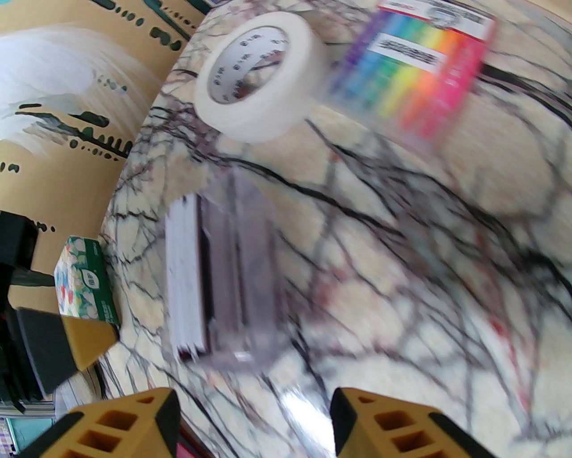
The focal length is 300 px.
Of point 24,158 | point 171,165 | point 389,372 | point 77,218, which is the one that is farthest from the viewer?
point 77,218

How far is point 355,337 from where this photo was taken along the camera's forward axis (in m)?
0.160

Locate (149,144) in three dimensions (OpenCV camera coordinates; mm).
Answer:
(-134, -107, 344)

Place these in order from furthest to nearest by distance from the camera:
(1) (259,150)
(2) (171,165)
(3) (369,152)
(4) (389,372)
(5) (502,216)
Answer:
(2) (171,165) > (1) (259,150) > (3) (369,152) > (4) (389,372) > (5) (502,216)

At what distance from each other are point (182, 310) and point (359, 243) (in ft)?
0.350

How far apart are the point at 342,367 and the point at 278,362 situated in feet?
0.149

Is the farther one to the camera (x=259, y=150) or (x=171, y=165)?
(x=171, y=165)

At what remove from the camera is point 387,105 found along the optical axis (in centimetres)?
15.9

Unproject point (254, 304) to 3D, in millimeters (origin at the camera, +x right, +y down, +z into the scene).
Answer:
(-2, 48, 194)

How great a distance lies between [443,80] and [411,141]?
4.6 centimetres

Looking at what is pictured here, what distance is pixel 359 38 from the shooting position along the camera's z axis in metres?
0.171

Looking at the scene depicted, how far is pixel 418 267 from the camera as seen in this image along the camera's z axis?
145mm

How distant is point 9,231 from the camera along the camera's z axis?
166 millimetres

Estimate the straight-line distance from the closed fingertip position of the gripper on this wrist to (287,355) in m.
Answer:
0.101

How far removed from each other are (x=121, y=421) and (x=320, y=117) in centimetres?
20.8

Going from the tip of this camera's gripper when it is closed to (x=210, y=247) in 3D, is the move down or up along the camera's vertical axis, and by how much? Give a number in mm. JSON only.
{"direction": "up", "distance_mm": 40}

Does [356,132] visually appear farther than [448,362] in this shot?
Yes

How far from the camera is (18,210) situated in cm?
35.1

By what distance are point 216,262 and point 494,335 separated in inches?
6.38

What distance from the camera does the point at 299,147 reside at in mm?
207

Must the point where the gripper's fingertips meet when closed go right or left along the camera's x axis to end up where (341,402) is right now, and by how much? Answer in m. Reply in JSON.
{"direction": "right", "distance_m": 0.023}

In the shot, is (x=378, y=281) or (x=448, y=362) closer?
(x=448, y=362)

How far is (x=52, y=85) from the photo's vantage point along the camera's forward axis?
309 millimetres

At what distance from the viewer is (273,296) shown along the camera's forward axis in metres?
0.197

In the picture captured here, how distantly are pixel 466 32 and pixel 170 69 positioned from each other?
441mm

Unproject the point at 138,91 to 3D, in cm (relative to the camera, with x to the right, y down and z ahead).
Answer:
(-19.1, -22.5, 41.3)

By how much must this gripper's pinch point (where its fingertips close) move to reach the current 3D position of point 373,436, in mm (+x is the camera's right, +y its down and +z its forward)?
(25, 0, -36)
